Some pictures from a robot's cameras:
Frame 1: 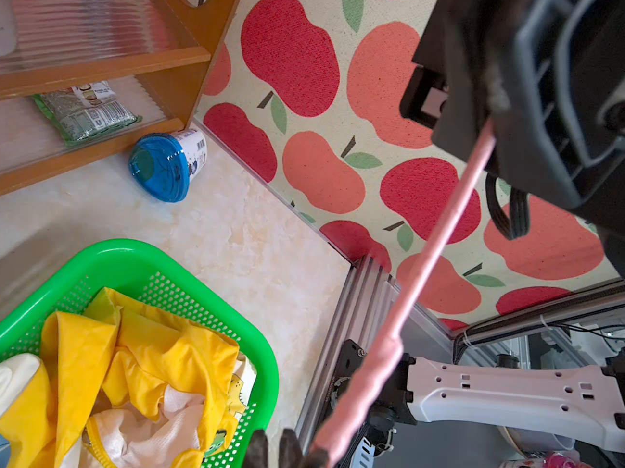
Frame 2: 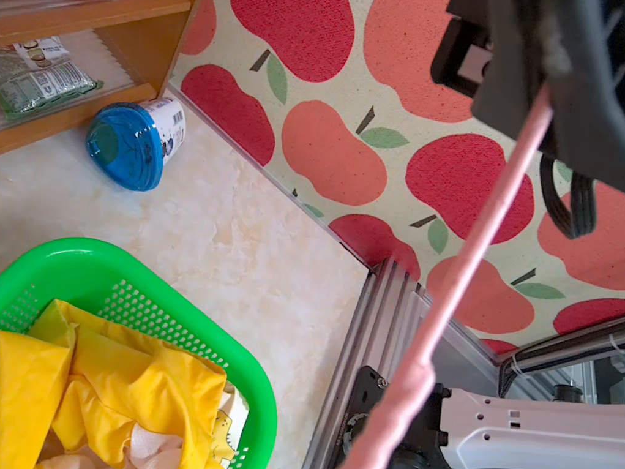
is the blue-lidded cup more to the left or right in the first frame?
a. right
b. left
b
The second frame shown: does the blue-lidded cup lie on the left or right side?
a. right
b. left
b
